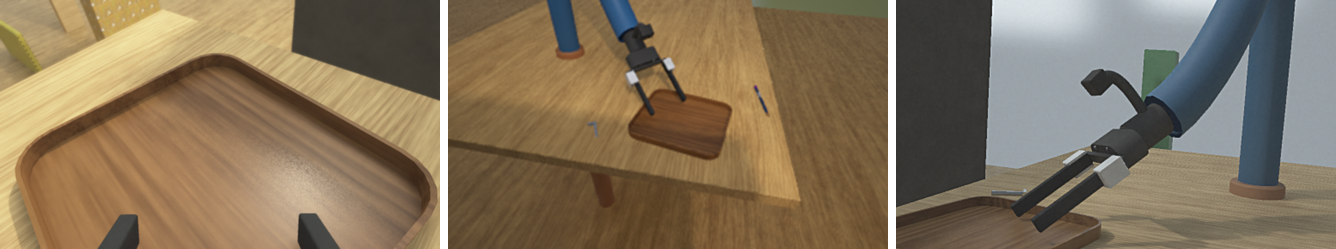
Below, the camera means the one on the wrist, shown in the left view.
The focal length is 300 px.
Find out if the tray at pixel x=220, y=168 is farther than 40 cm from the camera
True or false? False
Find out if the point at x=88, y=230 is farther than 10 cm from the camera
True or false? True
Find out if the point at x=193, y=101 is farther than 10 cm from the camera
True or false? True
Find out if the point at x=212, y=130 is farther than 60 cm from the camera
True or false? False
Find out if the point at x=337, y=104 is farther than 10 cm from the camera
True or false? True
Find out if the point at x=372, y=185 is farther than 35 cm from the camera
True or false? False
